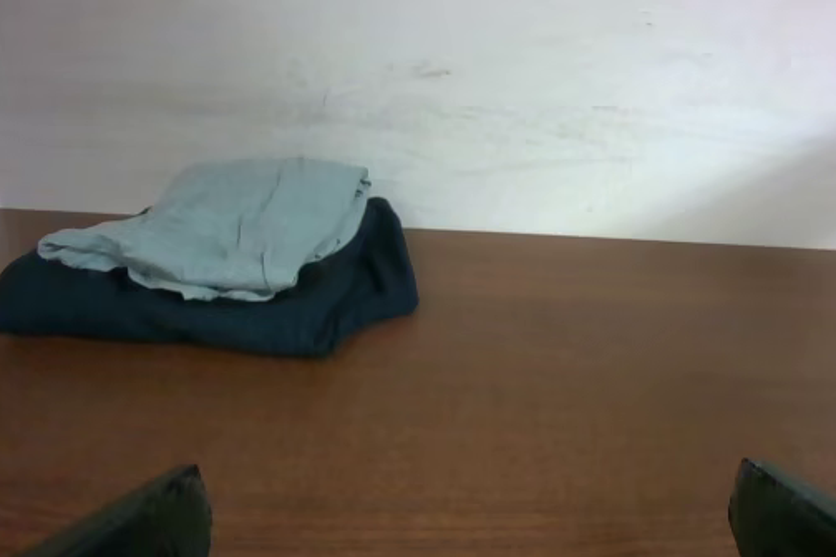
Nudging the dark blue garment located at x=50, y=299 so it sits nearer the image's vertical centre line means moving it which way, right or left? Right.
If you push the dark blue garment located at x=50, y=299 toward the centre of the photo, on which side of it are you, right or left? Left.
